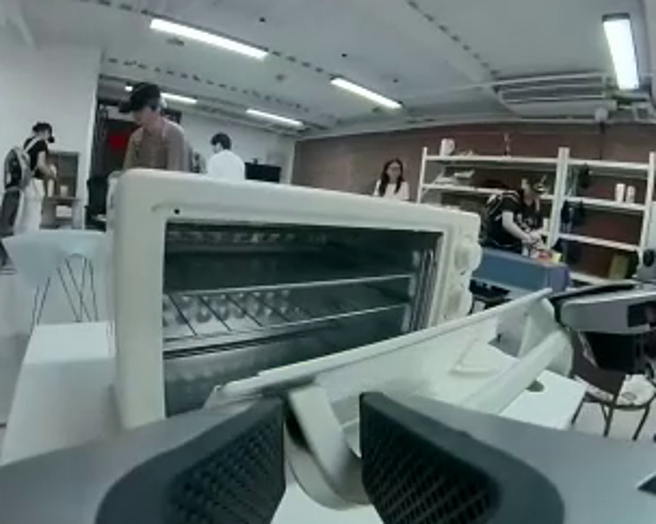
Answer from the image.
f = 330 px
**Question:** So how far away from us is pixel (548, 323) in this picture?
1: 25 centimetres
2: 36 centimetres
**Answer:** 1

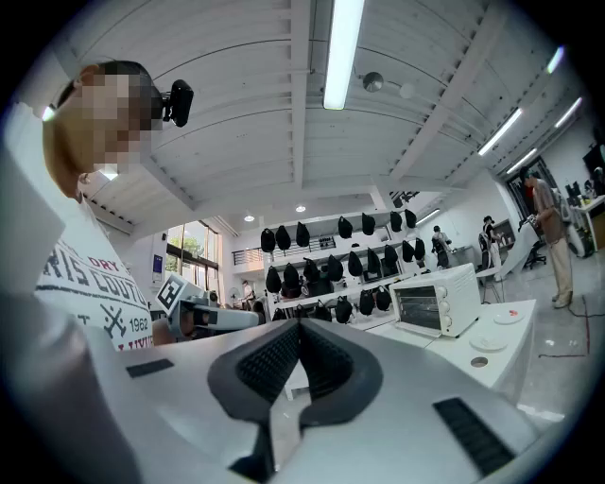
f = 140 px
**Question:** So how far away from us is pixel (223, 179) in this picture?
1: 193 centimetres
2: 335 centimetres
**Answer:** 1

